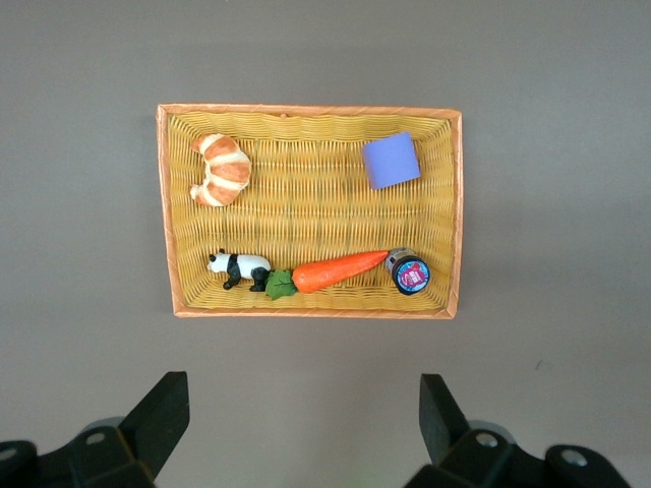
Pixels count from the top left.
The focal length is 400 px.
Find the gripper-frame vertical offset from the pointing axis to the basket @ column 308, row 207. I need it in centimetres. Move 8.5 cm up.
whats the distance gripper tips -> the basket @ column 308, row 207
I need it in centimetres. My estimate: 43.6 cm.
